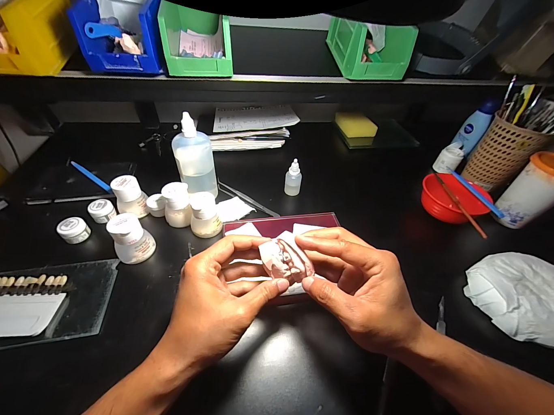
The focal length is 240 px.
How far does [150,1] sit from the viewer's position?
1.114 feet

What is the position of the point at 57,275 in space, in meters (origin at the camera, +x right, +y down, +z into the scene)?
(-0.292, 0.090, 0.315)

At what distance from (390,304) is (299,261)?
90mm

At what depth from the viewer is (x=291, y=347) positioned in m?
0.284

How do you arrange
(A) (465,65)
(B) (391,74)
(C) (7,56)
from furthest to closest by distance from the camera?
(A) (465,65) → (B) (391,74) → (C) (7,56)

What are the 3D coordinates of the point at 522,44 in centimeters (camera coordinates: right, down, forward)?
(49.0, -32.5, 47.2)

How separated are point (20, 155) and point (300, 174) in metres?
0.705

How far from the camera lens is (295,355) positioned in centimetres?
27.7

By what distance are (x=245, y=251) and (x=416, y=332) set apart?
0.589 feet

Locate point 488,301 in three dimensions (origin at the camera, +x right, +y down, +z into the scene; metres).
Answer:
(0.280, 0.124, 0.314)

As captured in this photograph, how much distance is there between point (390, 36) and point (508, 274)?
1.448 ft

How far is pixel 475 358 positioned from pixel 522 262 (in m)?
0.224

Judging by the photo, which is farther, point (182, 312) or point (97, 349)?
point (97, 349)

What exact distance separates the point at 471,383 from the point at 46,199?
62.3 cm

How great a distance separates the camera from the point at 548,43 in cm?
47.7

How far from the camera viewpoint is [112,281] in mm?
321

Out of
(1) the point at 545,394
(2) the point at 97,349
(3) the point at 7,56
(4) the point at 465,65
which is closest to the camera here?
(1) the point at 545,394

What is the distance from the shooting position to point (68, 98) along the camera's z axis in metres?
0.595

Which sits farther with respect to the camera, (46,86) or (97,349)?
(46,86)

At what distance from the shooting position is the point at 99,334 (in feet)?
0.910

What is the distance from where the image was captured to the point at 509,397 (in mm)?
197

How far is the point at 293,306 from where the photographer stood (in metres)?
0.337

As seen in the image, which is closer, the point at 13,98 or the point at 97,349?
the point at 97,349
